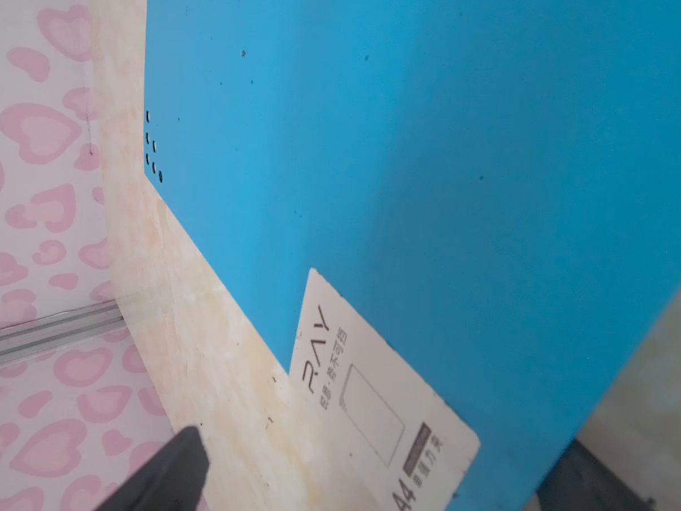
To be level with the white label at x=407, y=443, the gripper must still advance 2.0 cm.
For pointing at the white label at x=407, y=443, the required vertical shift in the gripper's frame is down.
